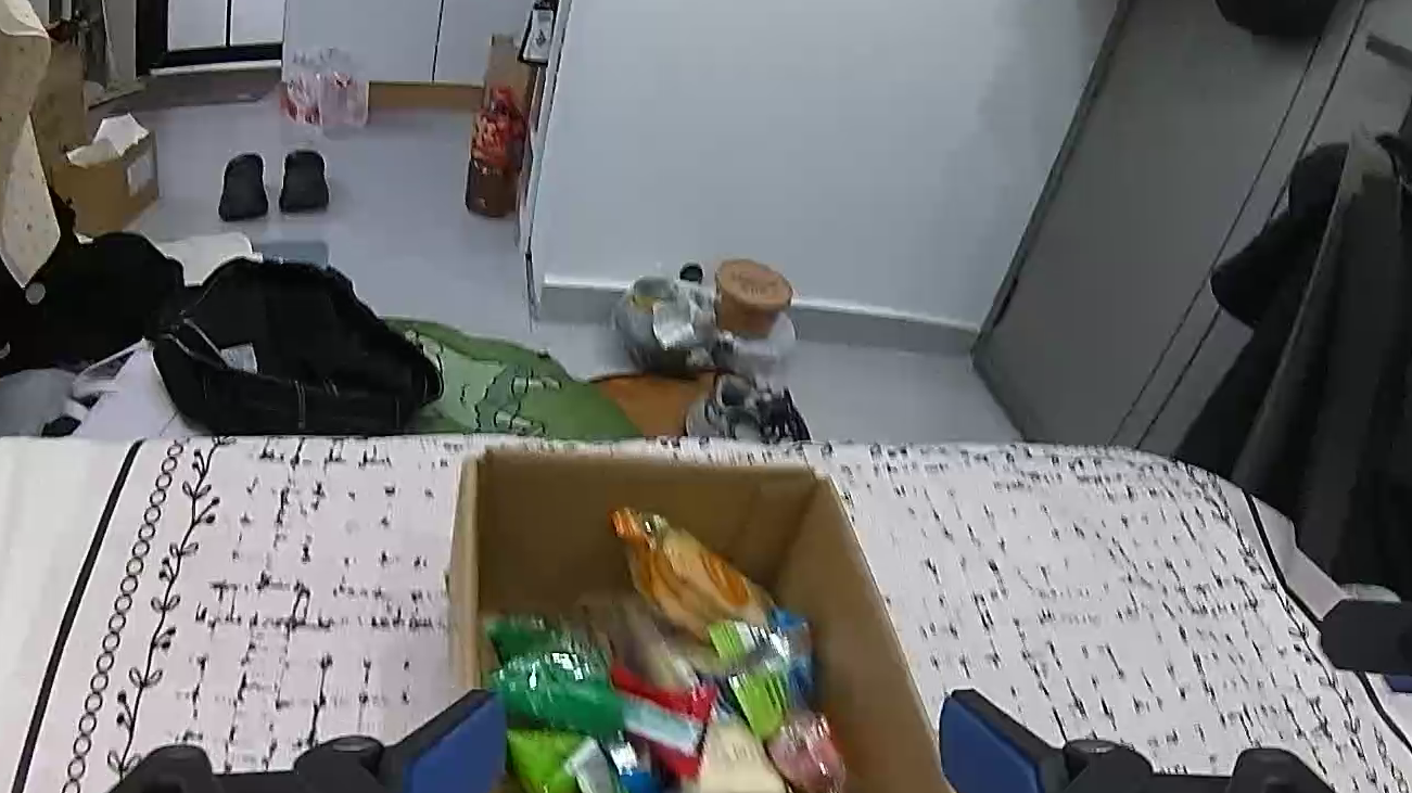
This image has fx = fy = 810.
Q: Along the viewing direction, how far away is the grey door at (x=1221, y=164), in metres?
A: 1.014
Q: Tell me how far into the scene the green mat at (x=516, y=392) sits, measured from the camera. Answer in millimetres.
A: 1222
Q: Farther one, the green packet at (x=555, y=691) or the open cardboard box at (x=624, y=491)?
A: open cardboard box
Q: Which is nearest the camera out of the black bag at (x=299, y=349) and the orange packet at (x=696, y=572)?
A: orange packet
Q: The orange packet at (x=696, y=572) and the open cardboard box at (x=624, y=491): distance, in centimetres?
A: 4.5
